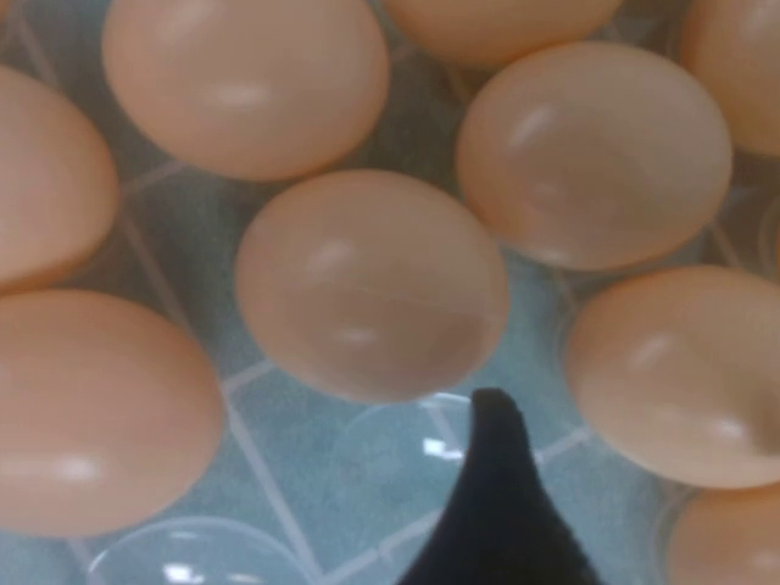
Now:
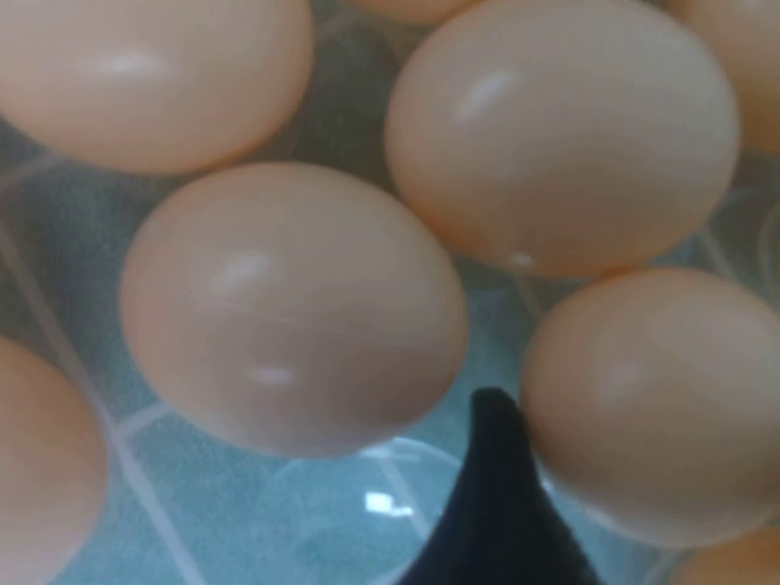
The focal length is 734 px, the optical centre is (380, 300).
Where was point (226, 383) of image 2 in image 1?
[319, 339]
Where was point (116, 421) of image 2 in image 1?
[222, 378]
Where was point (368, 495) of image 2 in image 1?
[424, 441]
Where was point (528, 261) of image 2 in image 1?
[556, 248]
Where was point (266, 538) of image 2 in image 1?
[339, 477]
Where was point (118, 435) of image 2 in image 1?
[222, 390]
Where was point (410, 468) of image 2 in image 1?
[459, 418]
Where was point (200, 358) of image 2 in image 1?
[299, 320]
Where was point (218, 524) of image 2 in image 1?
[301, 465]
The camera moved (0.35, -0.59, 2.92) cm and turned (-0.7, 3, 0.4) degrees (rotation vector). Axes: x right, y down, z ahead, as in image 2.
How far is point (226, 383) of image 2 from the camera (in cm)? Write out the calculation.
Same point in image 1: (319, 339)
Lens distortion: small
Without the rotation = (319, 339) rotated by (0.7, -3, -0.4) degrees = (280, 331)
Disparity in x = 280 − 226 = 54 px
Pixels from centre = 280 − 380 = -100 px
Depth = (focal length × move right − pixels from centre × move ahead) / disparity = (734 × 0.35 − (-100) × 2.92) / 54 = (256.9 − (-292)) / 54 = 548.9 / 54 = 10.2 cm
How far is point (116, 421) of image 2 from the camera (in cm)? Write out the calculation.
Same point in image 1: (222, 378)
Lens distortion: small
Without the rotation = (222, 378) rotated by (0.7, -3, -0.4) degrees = (182, 371)
Disparity in x = 182 − 116 = 66 px
Pixels from centre = 182 − 380 = -198 px
Depth = (focal length × move right − pixels from centre × move ahead) / disparity = (734 × 0.35 − (-198) × 2.92) / 66 = (256.9 − (-578.16)) / 66 = 835.06 / 66 = 12.7 cm
